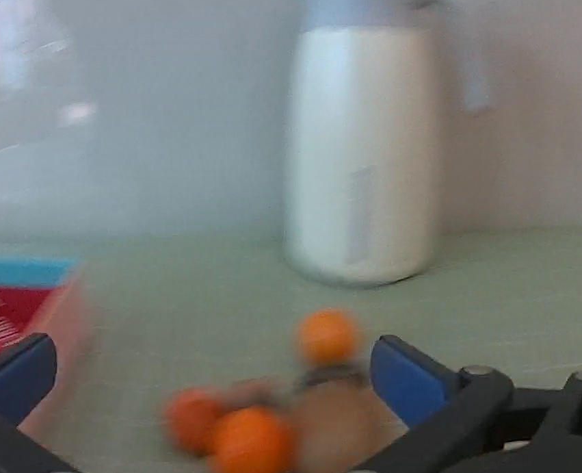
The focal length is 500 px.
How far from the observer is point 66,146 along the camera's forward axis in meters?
0.496

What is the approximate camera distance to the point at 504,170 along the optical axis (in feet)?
1.691

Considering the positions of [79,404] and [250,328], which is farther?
[250,328]

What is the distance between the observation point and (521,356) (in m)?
0.321

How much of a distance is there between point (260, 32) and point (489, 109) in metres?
0.247

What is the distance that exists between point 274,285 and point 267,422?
20.5 centimetres

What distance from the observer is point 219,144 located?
1.647 ft

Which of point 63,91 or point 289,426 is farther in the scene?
point 63,91

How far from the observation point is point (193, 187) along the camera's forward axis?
0.516 m

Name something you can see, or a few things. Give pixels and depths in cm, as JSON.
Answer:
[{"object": "table", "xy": [569, 322], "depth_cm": 35.5}]

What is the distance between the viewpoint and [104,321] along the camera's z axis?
1.188 feet

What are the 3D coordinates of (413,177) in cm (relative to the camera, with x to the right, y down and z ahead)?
(9.8, -4.6, 39.5)

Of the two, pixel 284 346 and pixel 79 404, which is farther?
pixel 284 346

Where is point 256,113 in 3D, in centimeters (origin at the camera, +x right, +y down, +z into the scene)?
(-3.3, -12.1, 49.3)

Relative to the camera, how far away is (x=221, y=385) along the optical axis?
11.82 inches

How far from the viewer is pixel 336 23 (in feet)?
1.206

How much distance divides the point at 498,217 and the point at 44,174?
19.75 inches

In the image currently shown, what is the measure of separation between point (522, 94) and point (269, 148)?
0.278 m
